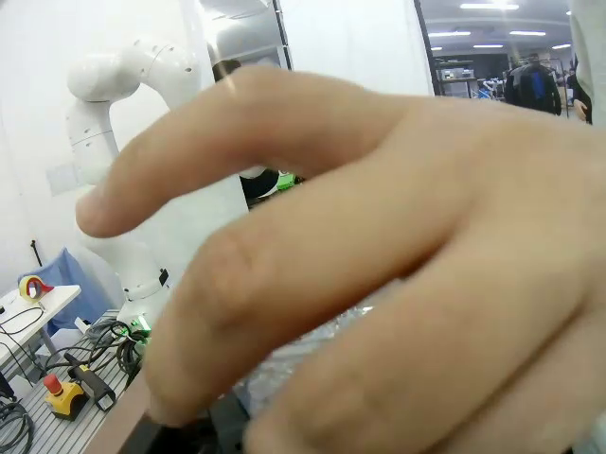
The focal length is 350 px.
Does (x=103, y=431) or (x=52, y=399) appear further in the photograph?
(x=52, y=399)

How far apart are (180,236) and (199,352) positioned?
2.030m

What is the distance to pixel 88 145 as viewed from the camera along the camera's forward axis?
25.35 inches

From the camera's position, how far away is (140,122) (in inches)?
69.24

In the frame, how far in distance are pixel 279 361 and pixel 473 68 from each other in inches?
219.40

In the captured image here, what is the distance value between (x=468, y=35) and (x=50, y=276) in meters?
5.921

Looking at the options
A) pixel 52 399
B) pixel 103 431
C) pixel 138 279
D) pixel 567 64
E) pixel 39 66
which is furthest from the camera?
pixel 567 64

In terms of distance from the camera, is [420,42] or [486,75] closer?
[420,42]

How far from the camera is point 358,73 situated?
2018 millimetres

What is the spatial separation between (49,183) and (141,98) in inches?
40.06

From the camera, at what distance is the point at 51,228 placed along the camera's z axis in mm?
2172

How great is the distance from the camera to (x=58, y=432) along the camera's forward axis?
1.758ft

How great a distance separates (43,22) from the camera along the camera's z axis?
1.522 metres

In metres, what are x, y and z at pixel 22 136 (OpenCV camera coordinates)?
(-2.010, -0.745, 1.884)

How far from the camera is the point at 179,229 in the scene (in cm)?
195.1

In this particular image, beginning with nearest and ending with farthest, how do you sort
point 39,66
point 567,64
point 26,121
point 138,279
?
point 138,279 < point 39,66 < point 26,121 < point 567,64

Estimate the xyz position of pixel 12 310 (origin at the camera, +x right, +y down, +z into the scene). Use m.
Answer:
(-1.052, 0.270, 0.951)

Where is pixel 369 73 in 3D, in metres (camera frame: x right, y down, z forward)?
(0.471, -1.053, 2.002)

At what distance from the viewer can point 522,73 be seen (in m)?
2.942

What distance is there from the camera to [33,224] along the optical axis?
2189mm

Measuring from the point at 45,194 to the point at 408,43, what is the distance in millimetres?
2724

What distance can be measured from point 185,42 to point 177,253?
122.9 centimetres

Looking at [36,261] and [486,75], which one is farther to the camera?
[486,75]
